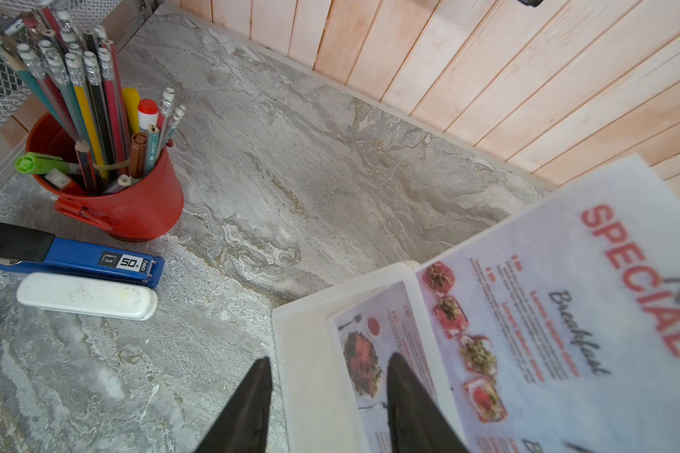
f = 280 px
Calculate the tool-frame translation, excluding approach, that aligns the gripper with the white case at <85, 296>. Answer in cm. To center the white case at <85, 296> on the tool axis, the gripper moves 22.1 cm left and 9.5 cm down.
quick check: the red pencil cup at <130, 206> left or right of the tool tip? Confirmed: left.
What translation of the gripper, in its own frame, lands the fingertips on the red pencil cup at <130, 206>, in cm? Shift 17.4 cm left, 2.3 cm down and 15.9 cm forward.
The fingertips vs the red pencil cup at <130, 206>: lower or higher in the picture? In the picture, the fingertips appear lower than the red pencil cup at <130, 206>.
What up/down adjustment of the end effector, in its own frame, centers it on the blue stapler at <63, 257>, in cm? The up/down offset of the blue stapler at <63, 257> from the tool axis, in the gripper's frame, is 6.6 cm down.
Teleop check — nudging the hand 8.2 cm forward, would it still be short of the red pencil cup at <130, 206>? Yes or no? Yes.
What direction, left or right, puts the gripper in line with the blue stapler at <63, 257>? That's left.
